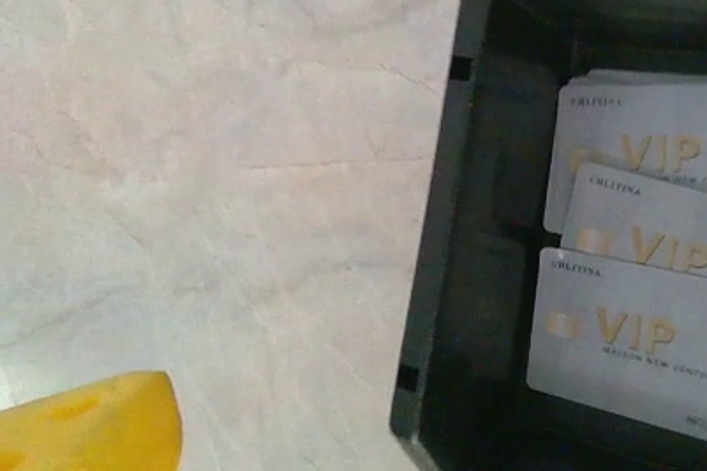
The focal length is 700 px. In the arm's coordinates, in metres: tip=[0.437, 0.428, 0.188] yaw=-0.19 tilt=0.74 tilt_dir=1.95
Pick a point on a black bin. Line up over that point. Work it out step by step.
Black bin: at (483, 251)
Spot straight below the gripper: (658, 310)
Error right in the picture: about -0.044 m
Error up in the picture: about 0.020 m
Picture right, in the arm's axes = (cos(yaw), sin(yaw)) = (cos(-0.19), sin(-0.19)) = (0.982, -0.189)
Picture up, in the arm's axes = (-sin(yaw), cos(yaw)) = (0.189, 0.982)
Move = error right * picture right + error up * picture up = -0.044 * (0.982, -0.189) + 0.020 * (0.189, 0.982) = (-0.039, 0.028) m
Goal = tip + move = (0.437, 0.428) + (-0.039, 0.028) = (0.398, 0.456) m
Length of the move = sqrt((-0.039)^2 + 0.028^2) = 0.048 m
Already lined up (within 0.02 m)? 0.048 >= 0.02, so no
